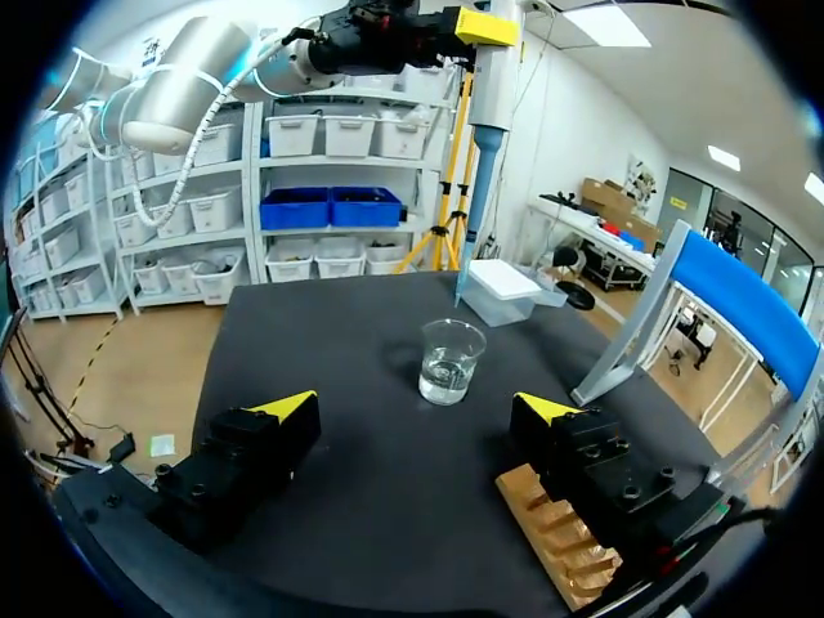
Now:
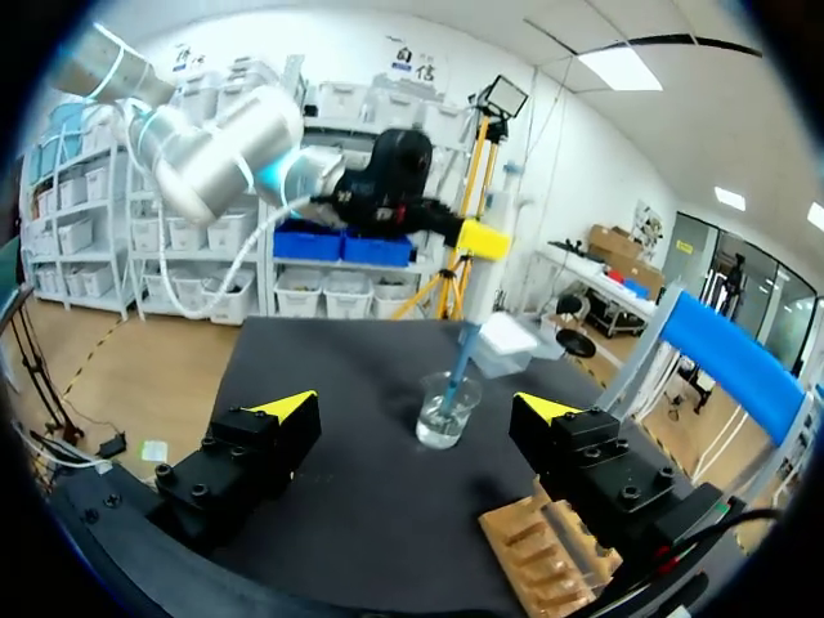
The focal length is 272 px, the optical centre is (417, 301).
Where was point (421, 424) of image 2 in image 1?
[424, 379]
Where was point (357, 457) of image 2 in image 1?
[358, 422]
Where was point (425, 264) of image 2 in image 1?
[416, 222]
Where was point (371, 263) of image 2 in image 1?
[361, 225]
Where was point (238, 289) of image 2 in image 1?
[229, 267]
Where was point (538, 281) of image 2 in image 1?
[532, 235]
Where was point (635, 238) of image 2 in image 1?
[628, 192]
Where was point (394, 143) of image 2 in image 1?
moved
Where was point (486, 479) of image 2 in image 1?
[499, 435]
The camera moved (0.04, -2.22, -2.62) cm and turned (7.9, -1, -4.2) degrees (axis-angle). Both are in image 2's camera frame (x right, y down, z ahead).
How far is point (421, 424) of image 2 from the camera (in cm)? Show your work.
Same point in image 1: (424, 379)
Lens distortion: too large to triangulate
Depth by eye ≈ 30.6 cm
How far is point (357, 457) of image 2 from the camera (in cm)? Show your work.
Same point in image 1: (358, 422)
Lens distortion: too large to triangulate
Depth by eye ≈ 27.3 cm
